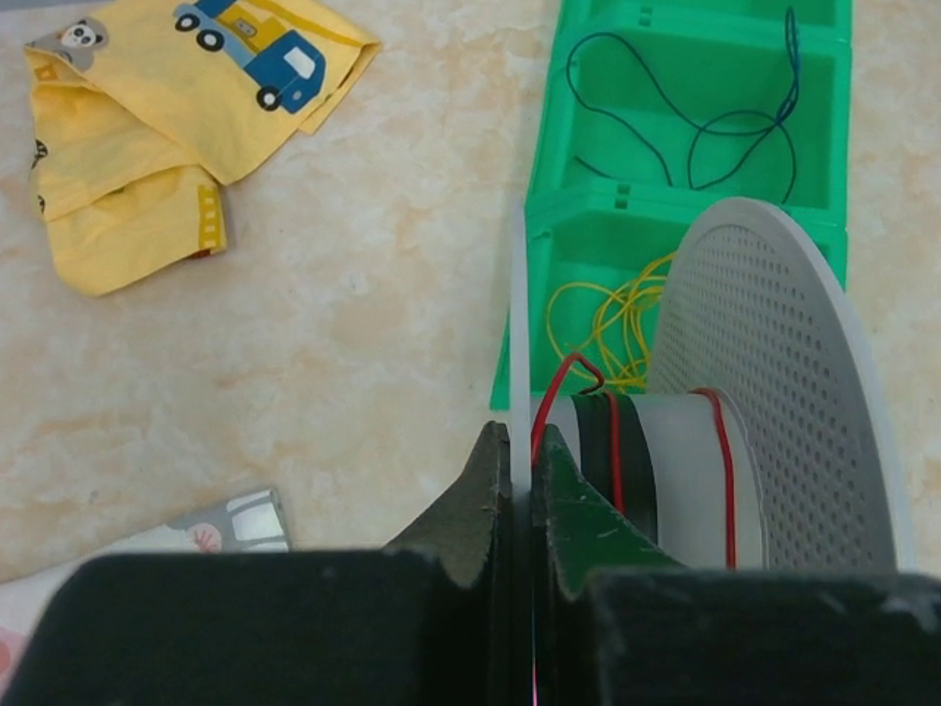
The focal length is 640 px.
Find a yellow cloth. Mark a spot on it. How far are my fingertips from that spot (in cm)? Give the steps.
Where the fingertips would meet: at (526, 436), depth ≈ 14.9 cm
Yellow cloth: at (175, 84), depth ≈ 42.5 cm
Forward = object depth - fingertip depth = 42.5 - 14.9 = 27.6 cm
Right of the fingertips ≈ -23.7 cm
Down from the fingertips ≈ -20.1 cm
Distance = √(forward² + right² + down²) = √(27.6² + (-23.7)² + (-20.1)²) = 41.6 cm
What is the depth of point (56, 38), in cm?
44.9
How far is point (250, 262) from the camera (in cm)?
42.5
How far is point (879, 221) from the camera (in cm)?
43.1
